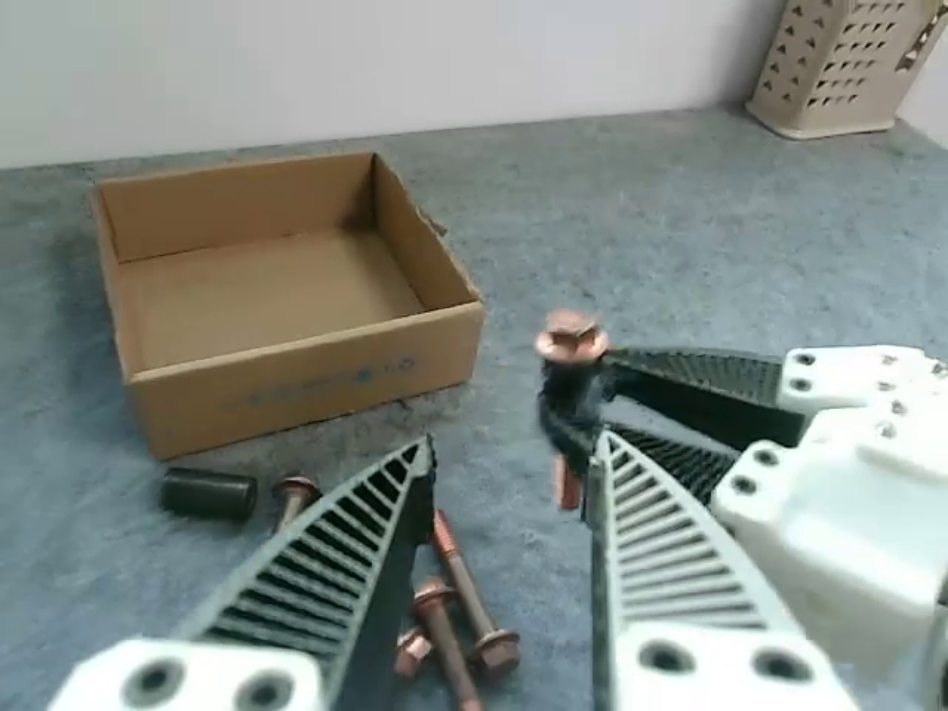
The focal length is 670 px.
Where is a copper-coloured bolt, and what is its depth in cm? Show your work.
Location: (573, 339)
Edges: (538, 336), (606, 336)
Size in the image = 606 - 538 = 68 px
Physical size: about 1.9 cm
Depth = focal length * physical size / size in the image = 670 * 1.9 / 68 = 18.7 cm
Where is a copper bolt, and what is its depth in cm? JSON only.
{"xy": [412, 648], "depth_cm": 23.0}
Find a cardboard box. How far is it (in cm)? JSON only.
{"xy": [288, 295], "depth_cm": 36.9}
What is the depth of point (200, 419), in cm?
27.6
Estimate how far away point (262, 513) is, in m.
0.275
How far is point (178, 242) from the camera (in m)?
0.379
